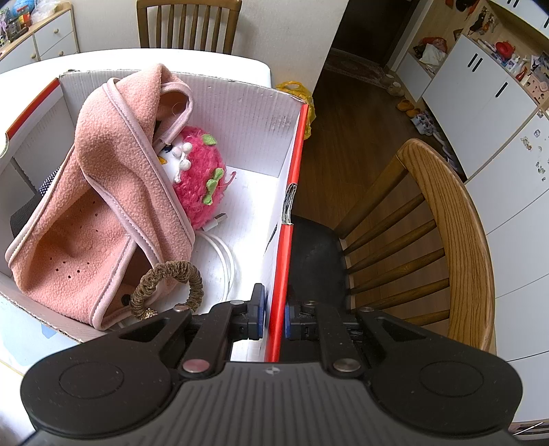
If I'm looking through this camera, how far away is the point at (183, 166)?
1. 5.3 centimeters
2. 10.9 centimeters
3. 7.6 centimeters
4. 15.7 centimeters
4.
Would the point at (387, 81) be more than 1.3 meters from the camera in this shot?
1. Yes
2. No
1.
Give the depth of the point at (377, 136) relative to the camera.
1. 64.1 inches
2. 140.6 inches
1.
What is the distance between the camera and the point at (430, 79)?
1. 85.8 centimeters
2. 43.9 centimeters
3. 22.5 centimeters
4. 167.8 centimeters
4.
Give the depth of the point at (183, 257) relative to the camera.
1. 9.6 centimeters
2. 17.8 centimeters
2.
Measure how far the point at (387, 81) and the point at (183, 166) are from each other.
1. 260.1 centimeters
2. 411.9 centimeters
1.
